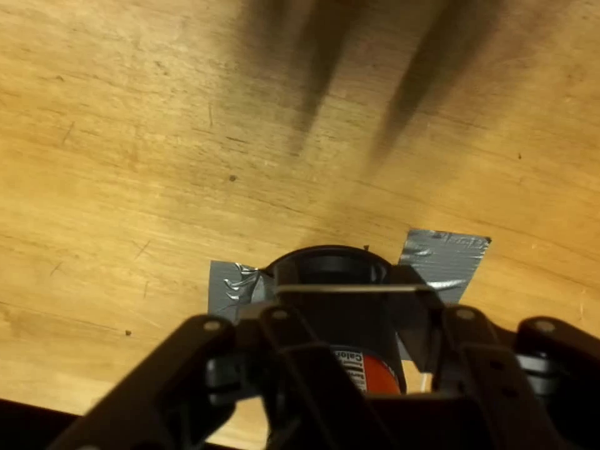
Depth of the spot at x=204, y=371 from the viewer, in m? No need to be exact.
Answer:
0.10 metres
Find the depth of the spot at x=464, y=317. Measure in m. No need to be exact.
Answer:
0.13 metres
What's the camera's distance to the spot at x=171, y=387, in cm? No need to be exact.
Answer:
9 centimetres
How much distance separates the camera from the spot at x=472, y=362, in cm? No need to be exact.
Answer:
10 centimetres
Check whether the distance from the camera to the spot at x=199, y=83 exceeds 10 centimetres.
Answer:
yes
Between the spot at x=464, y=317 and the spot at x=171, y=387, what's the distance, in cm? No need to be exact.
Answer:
8 centimetres
